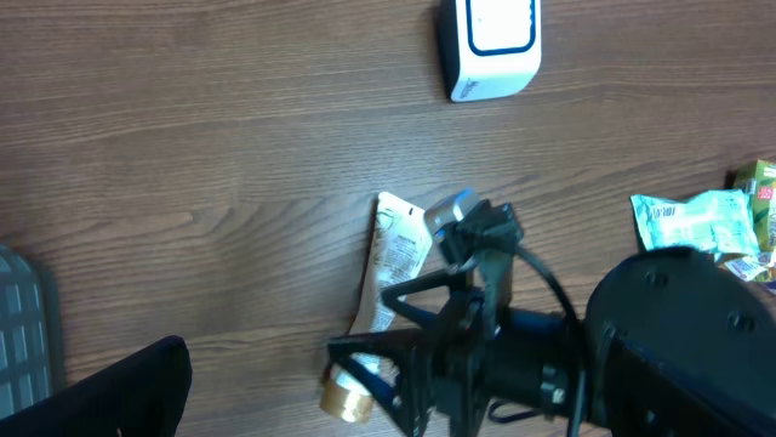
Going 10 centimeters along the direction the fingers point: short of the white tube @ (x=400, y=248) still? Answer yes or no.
Yes
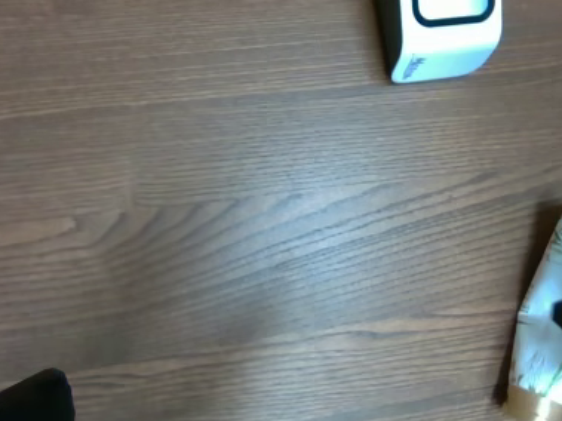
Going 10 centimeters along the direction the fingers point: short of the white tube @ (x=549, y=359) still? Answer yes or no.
Yes
